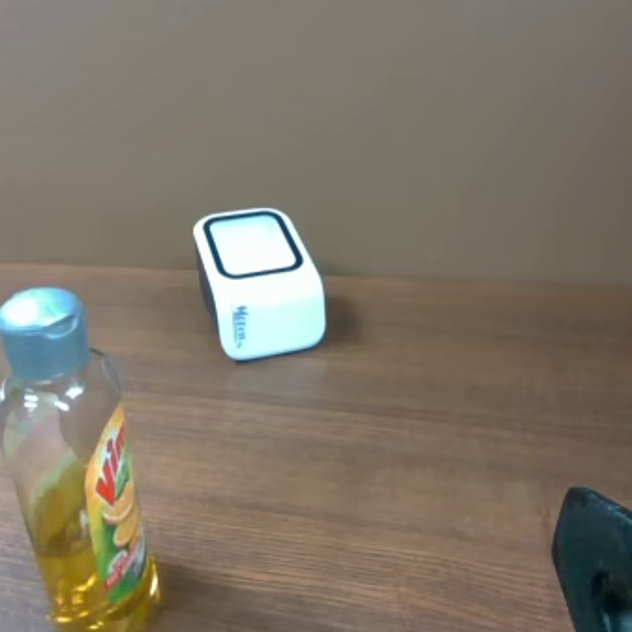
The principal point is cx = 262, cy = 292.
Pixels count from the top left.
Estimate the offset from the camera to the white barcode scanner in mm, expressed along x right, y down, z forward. (0, -8, 483)
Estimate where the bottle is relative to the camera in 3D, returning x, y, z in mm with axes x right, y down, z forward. (-74, 47, 226)
